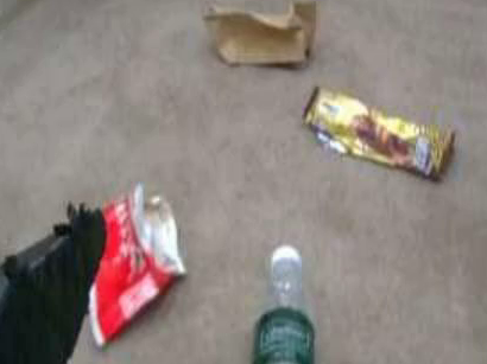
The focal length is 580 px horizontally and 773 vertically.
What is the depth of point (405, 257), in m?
0.65
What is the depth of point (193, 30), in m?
1.02
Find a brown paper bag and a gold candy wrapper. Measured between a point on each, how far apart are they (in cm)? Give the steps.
Brown paper bag: pixel (248, 37), depth ≈ 91.8 cm
Gold candy wrapper: pixel (347, 126), depth ≈ 78.8 cm
Gap in the image plane ≈ 19.2 cm
Depth gap = 91.8 − 78.8 = 13.0 cm
Distance = √(gap in the image plane² + depth gap²) = √(19.2² + 13.0²) = 23.2 cm
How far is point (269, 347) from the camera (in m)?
0.48
